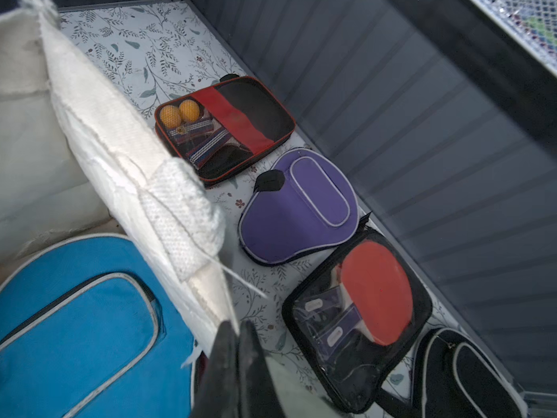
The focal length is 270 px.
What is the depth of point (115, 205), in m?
0.12
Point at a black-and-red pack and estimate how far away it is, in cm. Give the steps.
Location: (224, 125)
Opposite edges: (201, 89), (250, 165)
Size in the image = sqrt((250 - 201)**2 + (165 - 89)**2) = 90 px
Actual size ~ 17.2 cm
Depth = focal length * actual size / size in the image = 270 * 17.2 / 90 = 51.6 cm
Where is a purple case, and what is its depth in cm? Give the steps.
Location: (301, 211)
Opposite edges: (278, 159), (309, 253)
Size in the image = sqrt((309 - 278)**2 + (253 - 159)**2) = 99 px
Actual size ~ 18.0 cm
Depth = focal length * actual size / size in the image = 270 * 18.0 / 99 = 49.1 cm
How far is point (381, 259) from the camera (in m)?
0.49
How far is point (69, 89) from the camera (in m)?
0.11
